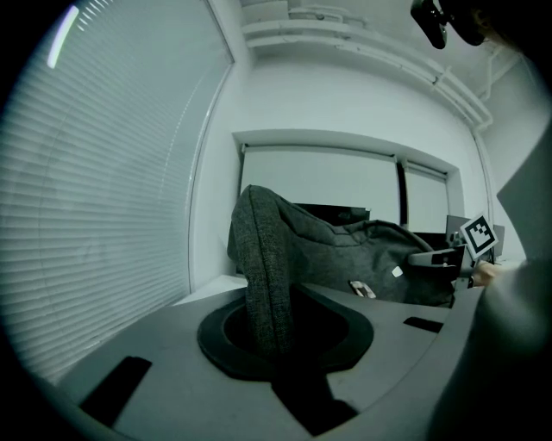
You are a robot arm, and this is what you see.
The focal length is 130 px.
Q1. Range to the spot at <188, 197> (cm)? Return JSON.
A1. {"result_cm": 57.0}

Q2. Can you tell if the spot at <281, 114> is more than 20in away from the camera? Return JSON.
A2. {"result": true}

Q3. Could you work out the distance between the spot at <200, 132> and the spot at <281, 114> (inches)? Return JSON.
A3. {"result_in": 22.7}

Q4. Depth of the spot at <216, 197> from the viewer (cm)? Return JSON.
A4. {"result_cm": 77.1}

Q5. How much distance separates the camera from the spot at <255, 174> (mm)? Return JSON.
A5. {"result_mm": 970}

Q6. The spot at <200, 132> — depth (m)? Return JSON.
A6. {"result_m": 0.580}

